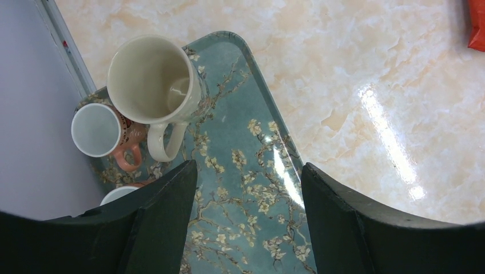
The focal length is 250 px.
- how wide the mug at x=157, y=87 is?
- Somewhere near 8.7 centimetres.
